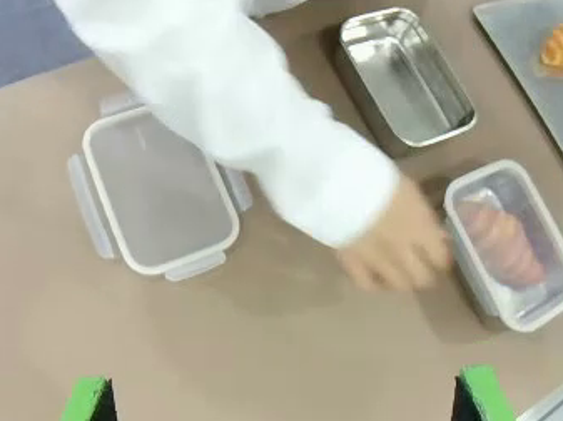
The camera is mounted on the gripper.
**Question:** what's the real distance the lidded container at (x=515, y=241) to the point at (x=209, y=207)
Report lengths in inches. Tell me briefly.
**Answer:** It comes to 14.1 inches.

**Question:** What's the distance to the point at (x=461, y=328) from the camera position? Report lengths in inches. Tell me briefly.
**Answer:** 26.5 inches.

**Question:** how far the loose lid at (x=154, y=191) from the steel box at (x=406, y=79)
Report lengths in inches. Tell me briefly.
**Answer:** It comes to 14.3 inches.

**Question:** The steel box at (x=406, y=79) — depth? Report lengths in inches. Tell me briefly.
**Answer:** It's 30.5 inches away.

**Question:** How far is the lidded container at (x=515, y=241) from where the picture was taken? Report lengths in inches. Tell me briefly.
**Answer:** Roughly 26.9 inches.

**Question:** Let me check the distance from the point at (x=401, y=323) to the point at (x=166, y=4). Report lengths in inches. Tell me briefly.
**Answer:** About 16.4 inches apart.

